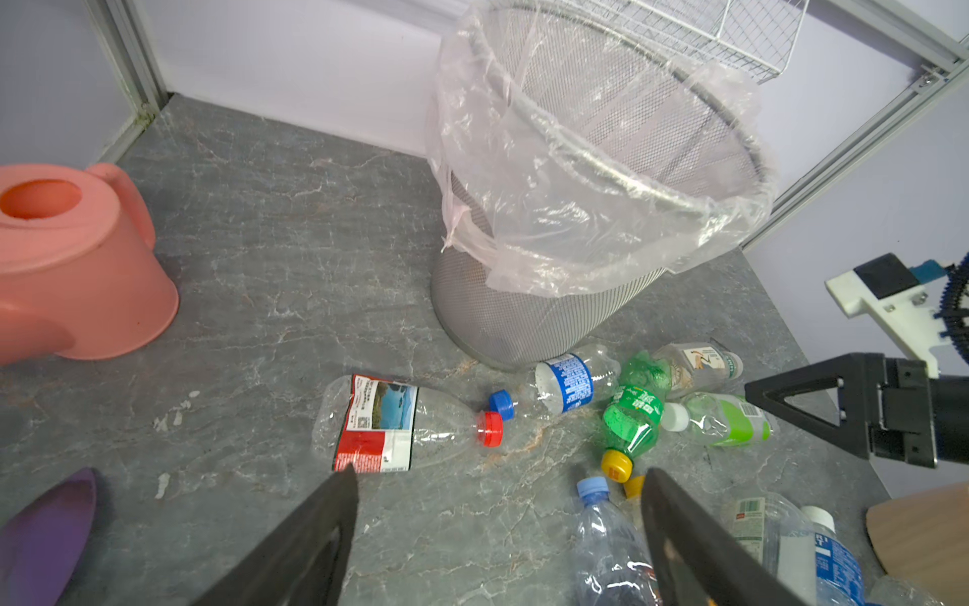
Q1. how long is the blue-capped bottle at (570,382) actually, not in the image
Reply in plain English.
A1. About 6.3 inches, I think.

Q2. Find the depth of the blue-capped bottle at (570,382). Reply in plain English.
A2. The camera is 14.9 inches from the blue-capped bottle at (570,382).

